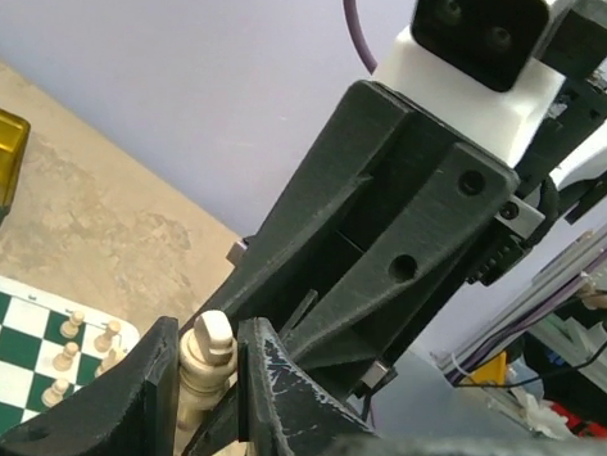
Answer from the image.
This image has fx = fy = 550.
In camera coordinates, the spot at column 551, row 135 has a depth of 242 millimetres.
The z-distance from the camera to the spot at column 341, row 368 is 195 millimetres.
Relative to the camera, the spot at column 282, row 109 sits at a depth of 799 millimetres.
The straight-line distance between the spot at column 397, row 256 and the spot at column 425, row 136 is 43 millimetres.
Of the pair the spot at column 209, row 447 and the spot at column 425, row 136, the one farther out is the spot at column 425, row 136.
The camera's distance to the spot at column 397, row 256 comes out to 172 millimetres.
